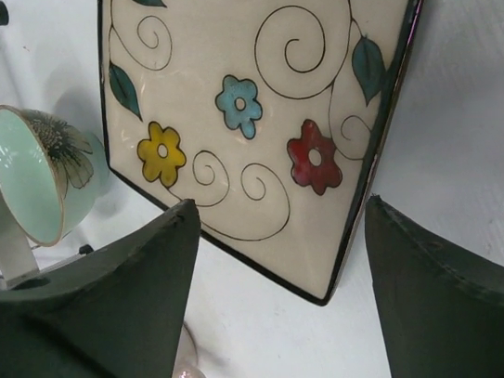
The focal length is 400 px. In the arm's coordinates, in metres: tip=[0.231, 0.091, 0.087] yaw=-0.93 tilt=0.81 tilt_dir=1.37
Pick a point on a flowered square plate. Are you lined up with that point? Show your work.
Flowered square plate: at (258, 20)
Where the gripper would land if lowered straight down: (350, 166)
Error right in the picture ~ -0.059 m
Error up in the picture ~ 0.068 m
Picture right, in the arm's axes = (cos(yaw), sin(yaw)) = (cos(-0.93), sin(-0.93)) = (0.598, -0.802)
Picture up, in the arm's axes = (-sin(yaw), cos(yaw)) = (0.802, 0.598)
Move = error right * picture right + error up * picture up = -0.059 * (0.598, -0.802) + 0.068 * (0.802, 0.598) = (0.019, 0.088) m
Goal = tip + move = (0.231, 0.091) + (0.019, 0.088) = (0.250, 0.179) m
Length of the move = sqrt(0.019**2 + 0.088**2) = 0.090 m
Lined up (within 0.02 m)? 0.090 >= 0.02, so no
